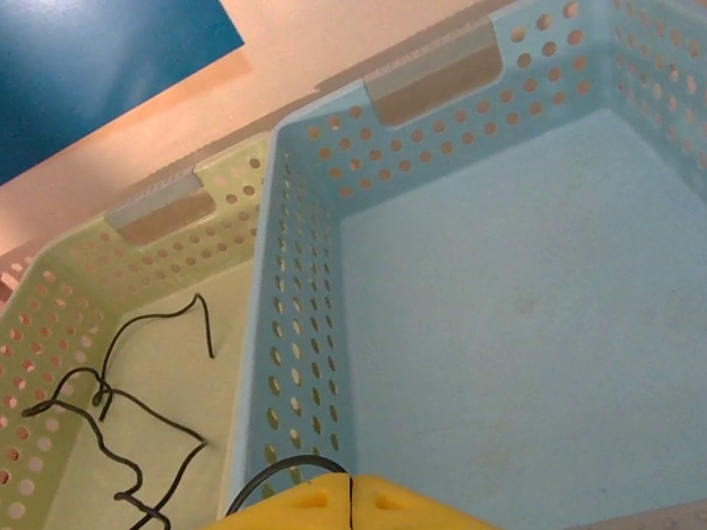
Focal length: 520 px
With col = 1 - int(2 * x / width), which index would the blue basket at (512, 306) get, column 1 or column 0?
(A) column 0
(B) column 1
(A) column 0
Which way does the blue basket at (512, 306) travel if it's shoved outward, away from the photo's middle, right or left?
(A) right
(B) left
(A) right
